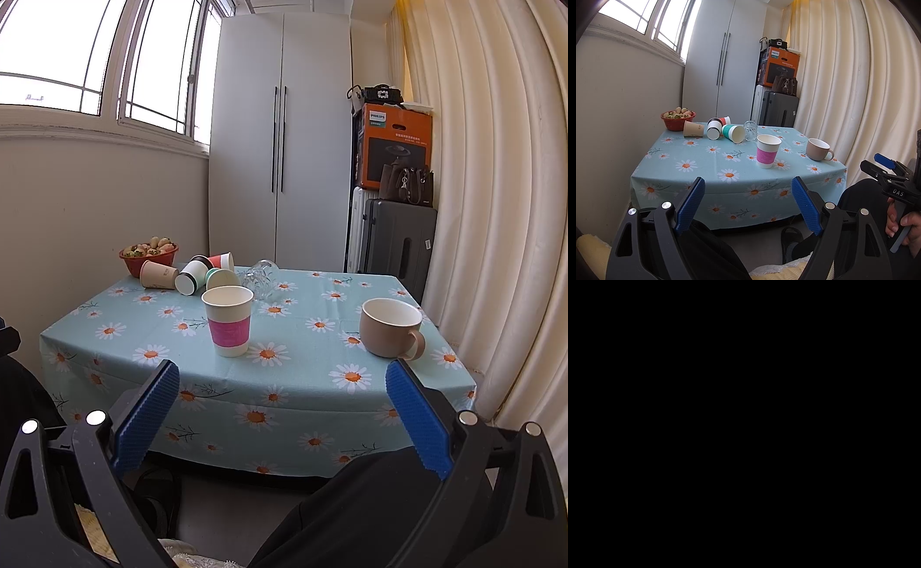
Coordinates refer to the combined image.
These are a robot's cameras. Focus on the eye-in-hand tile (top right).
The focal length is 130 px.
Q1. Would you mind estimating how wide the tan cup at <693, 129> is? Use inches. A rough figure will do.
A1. ~2 inches.

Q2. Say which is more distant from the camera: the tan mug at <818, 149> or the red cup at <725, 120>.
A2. The red cup.

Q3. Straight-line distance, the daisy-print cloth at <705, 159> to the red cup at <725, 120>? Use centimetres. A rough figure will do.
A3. ~28 centimetres.

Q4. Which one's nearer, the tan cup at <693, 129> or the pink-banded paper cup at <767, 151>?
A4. The pink-banded paper cup.

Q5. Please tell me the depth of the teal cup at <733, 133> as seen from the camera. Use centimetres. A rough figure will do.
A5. ~52 centimetres.

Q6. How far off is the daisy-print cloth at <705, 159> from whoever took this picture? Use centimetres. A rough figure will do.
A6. ~40 centimetres.

